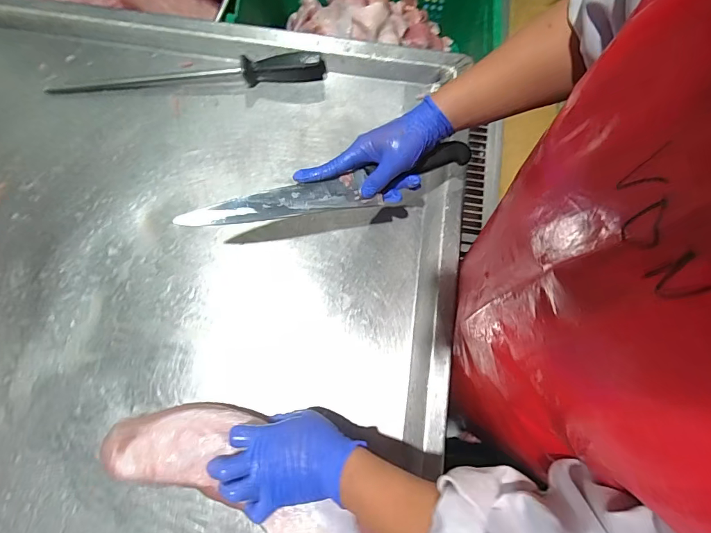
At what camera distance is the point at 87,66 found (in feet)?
1.998

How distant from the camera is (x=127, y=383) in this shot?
20.59 inches

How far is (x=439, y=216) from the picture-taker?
55.9cm

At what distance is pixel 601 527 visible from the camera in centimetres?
24.1

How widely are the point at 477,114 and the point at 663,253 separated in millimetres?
322

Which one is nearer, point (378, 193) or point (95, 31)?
point (378, 193)

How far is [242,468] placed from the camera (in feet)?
1.383

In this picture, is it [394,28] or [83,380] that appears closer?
[83,380]

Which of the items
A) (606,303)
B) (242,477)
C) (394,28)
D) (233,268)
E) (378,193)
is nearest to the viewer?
(606,303)

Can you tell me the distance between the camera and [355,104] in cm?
61.2

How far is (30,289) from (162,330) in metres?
0.190

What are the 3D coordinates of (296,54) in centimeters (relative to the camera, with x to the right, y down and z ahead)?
(-8.8, -31.3, 58.7)

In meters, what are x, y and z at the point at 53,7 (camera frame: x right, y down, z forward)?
(-0.463, -0.398, 0.610)

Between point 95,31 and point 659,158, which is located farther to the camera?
point 95,31

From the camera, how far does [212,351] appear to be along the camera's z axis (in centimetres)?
53.8

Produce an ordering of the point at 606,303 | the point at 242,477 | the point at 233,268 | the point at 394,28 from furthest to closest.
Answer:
the point at 394,28 → the point at 233,268 → the point at 242,477 → the point at 606,303

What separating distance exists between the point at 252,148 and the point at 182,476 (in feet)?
1.451

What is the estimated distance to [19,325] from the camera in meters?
0.533

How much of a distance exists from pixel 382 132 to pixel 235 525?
20.05 inches

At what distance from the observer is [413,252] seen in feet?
1.852

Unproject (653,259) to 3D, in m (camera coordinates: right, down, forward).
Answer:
(0.133, -0.003, 0.178)

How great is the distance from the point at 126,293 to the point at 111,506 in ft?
0.876

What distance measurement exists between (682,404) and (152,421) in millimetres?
490
